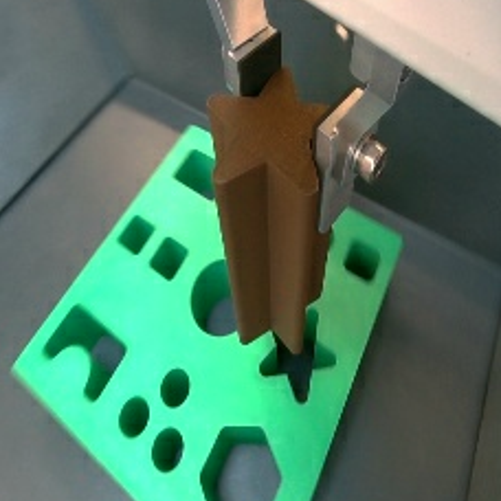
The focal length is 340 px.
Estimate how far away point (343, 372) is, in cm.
24.9
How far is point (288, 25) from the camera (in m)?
0.302
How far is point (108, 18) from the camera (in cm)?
43.0
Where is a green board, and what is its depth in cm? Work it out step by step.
Location: (168, 398)
Opposite edges: (81, 274), (339, 412)
Size in pixels = sqrt((339 - 81)^2 + (412 - 274)^2) = 293 px
Real size: about 22.6 cm
Distance = focal length * real size / size in pixels = 340 * 22.6 / 293 = 26.2 cm
